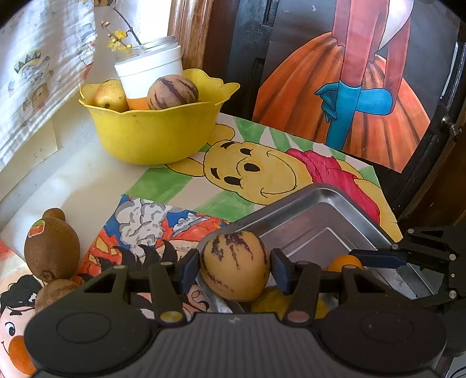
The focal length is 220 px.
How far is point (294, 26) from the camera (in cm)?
40.7
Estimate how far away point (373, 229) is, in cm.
21.8
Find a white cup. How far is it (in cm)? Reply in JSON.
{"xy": [148, 71], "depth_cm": 18.8}
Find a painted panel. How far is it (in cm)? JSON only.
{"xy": [349, 87], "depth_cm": 49.2}
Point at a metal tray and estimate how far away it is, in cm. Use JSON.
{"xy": [326, 215], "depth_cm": 24.2}
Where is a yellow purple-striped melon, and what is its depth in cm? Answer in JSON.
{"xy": [234, 266], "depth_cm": 13.2}
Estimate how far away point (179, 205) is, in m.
0.23
